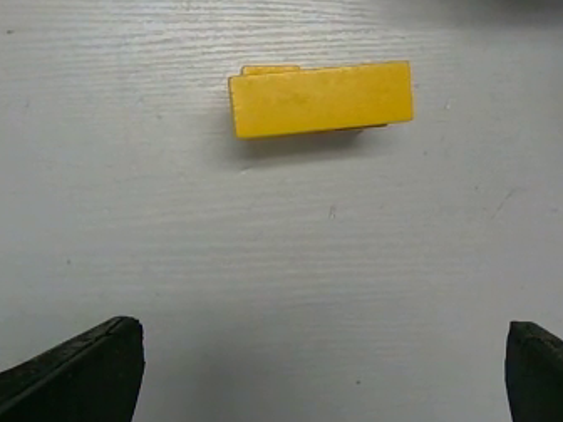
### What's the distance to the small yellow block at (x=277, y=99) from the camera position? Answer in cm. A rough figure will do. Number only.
27

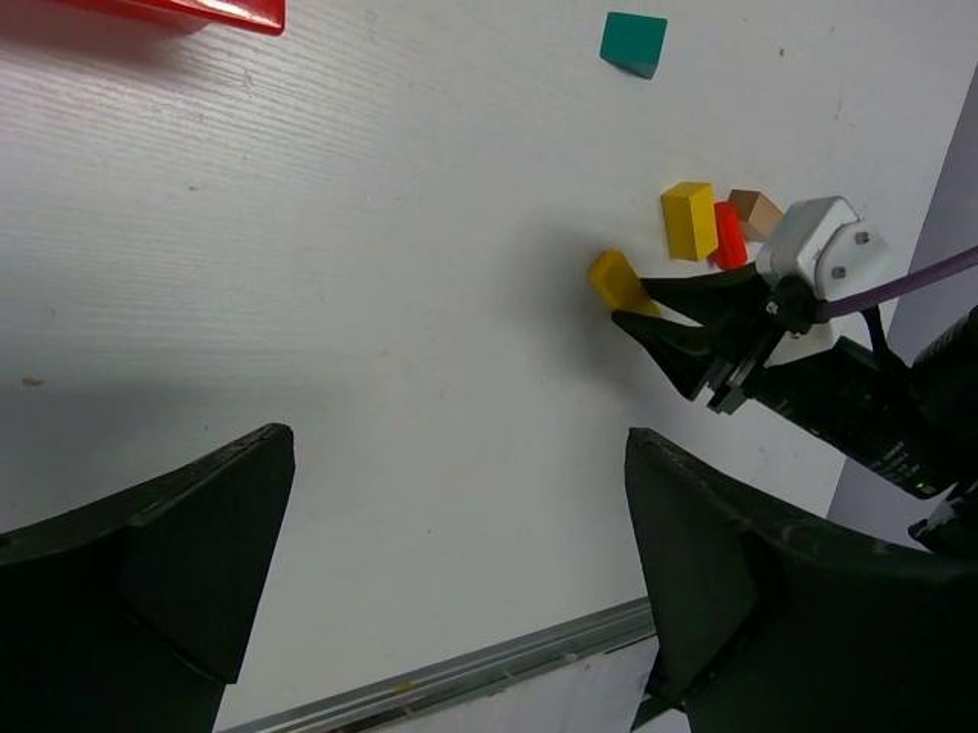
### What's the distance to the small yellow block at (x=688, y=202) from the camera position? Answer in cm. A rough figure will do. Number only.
41

